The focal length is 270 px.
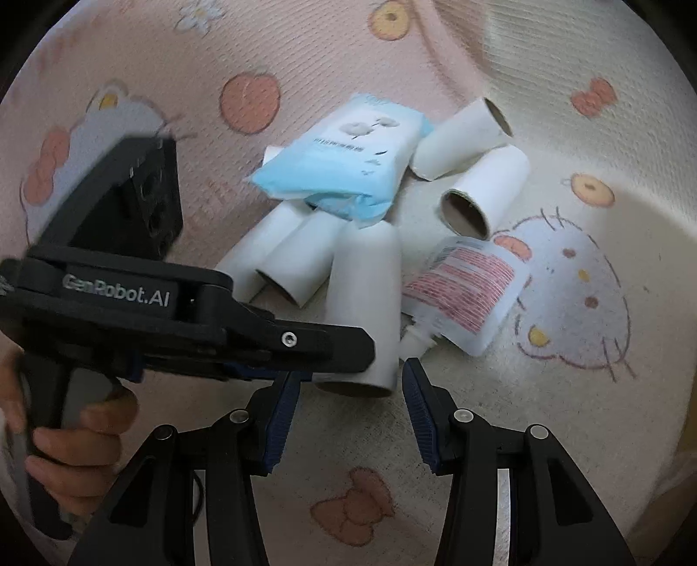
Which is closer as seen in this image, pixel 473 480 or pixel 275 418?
pixel 473 480

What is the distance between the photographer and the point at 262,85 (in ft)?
0.606

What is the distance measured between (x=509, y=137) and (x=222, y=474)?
0.958 ft

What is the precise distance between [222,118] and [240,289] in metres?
0.186

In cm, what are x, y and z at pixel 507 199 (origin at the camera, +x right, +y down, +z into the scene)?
(12.4, -7.3, 17.4)

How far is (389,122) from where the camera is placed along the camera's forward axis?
0.211 meters

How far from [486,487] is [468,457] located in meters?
0.011

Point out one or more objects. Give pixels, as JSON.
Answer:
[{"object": "soft blue tissue pack", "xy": [344, 161]}, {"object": "crinkly printed pouch", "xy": [466, 292]}, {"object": "ribbed cartoon blanket", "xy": [566, 392]}]

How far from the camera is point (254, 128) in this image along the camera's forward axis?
222 millimetres

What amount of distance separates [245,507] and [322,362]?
0.059 m

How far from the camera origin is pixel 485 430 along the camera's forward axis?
63 mm

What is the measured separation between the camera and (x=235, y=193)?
28.3 centimetres

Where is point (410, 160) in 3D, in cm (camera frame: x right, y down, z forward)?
(5.8, -12.4, 22.5)

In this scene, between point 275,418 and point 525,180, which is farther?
point 525,180

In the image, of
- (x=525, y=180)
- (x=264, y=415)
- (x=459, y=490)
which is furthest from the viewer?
(x=525, y=180)

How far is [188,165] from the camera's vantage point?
0.845ft

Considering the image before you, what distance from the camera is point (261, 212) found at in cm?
24.7

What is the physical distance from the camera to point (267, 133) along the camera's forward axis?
227mm
